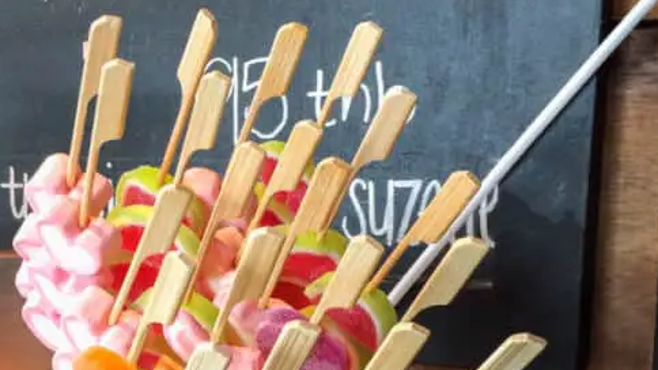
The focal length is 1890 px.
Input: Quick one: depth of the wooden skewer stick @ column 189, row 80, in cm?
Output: 80.5 centimeters
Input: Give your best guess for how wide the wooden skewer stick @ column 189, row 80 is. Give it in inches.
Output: 0.4 inches
